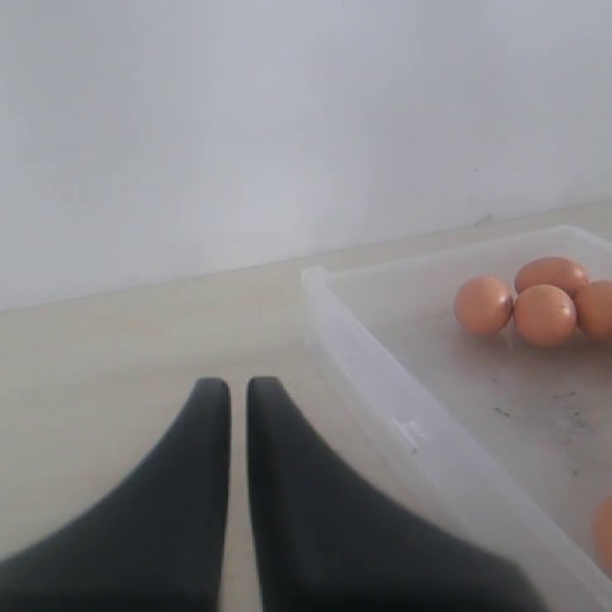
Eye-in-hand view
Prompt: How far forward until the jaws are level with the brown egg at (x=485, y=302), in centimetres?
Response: About 34.5 cm.

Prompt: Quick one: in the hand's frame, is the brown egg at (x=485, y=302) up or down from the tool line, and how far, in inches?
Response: It's 4.5 in down.

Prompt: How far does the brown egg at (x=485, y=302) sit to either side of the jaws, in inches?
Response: It comes to 7.3 in to the right.

